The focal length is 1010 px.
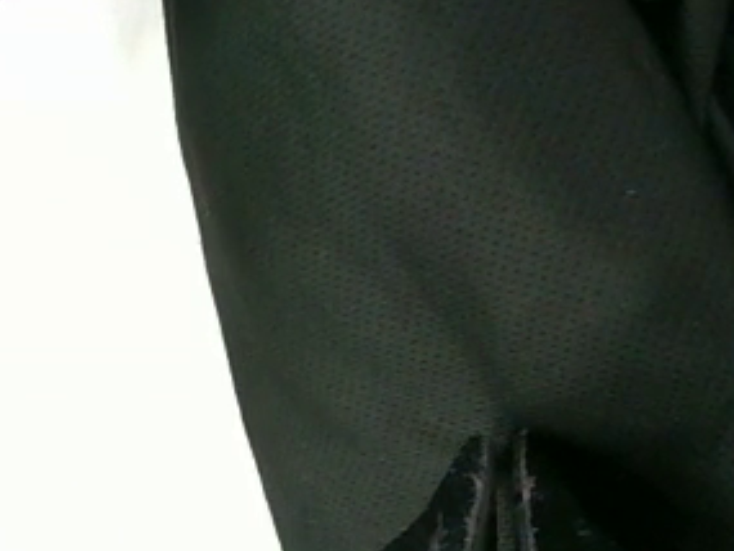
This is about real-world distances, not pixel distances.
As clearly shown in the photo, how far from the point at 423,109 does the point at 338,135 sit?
0.050 ft

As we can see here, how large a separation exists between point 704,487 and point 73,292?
0.193 metres

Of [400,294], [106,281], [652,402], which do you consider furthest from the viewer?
[106,281]

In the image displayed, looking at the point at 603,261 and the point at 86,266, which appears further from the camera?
the point at 86,266

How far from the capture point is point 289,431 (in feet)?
0.566

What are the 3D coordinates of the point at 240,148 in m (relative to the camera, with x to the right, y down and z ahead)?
(-0.020, -0.021, 0.170)

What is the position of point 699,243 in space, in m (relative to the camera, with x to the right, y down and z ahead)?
(0.044, -0.004, 0.129)

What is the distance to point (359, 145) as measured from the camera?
14.8cm

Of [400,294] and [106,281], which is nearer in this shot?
[400,294]

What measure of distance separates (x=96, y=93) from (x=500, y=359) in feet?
0.545

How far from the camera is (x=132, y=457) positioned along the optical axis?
25.9 cm

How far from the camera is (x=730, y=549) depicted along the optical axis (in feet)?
0.409

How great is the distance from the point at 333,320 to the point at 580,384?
4.4cm

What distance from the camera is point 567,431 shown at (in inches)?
5.24

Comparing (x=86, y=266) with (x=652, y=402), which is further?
(x=86, y=266)

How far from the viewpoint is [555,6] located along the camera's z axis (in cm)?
14.1

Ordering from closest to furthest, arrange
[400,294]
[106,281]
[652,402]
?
[652,402], [400,294], [106,281]

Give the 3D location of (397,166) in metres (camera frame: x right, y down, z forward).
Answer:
(0.005, -0.015, 0.144)

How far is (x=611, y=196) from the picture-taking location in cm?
13.2

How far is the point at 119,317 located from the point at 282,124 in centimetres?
11.7

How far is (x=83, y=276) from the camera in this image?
0.894 feet

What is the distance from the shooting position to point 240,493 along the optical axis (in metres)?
0.231

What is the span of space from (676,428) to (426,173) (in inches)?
1.92
